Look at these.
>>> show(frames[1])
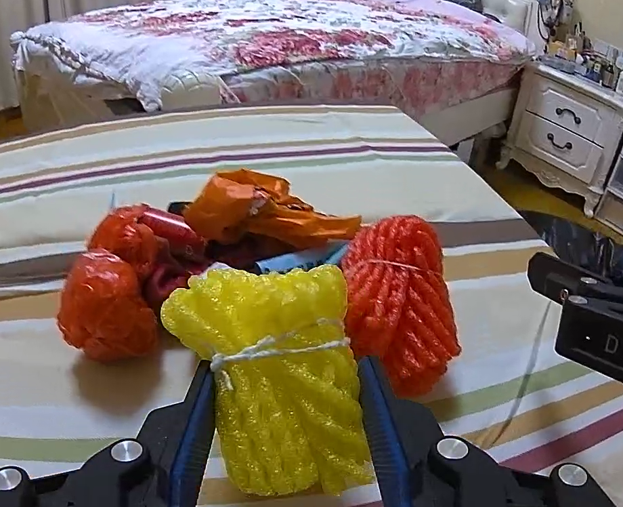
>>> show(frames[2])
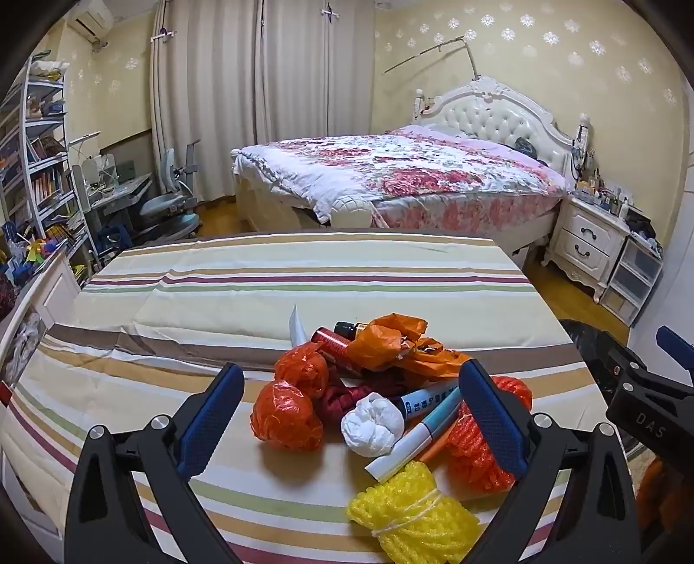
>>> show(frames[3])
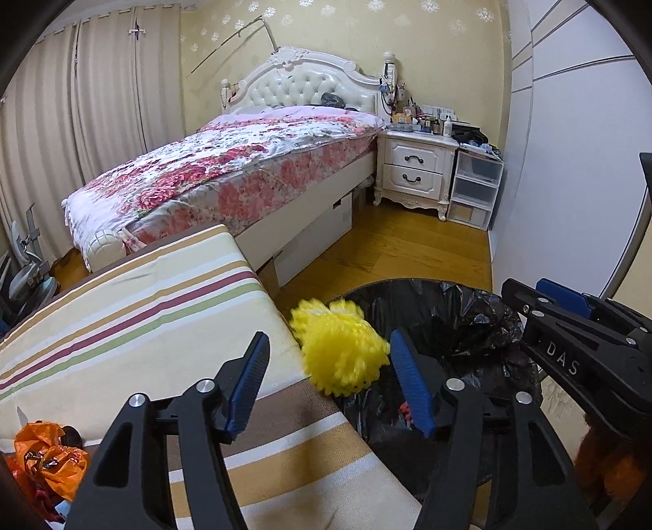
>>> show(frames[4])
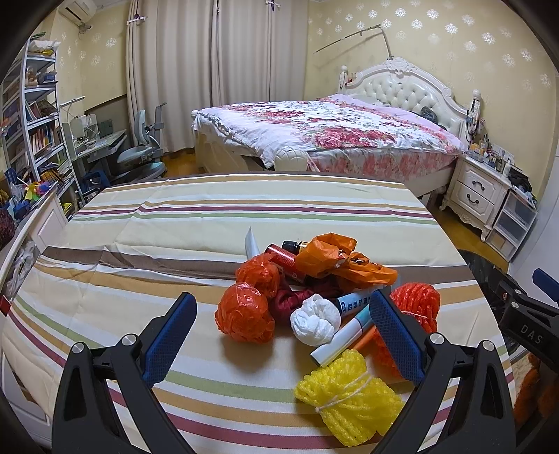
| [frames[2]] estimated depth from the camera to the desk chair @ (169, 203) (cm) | 166.7 |
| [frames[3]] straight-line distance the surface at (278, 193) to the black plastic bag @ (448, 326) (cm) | 72.7 |
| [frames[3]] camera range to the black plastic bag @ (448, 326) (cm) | 30.2 |
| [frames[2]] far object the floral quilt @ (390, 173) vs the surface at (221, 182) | surface at (221, 182) |
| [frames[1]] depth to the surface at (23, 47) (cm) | 136.9 |
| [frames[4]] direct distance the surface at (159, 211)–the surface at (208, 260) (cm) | 16.7 |
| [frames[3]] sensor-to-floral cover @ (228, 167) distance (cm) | 63.9 |
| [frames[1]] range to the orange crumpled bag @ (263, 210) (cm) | 21.6 |
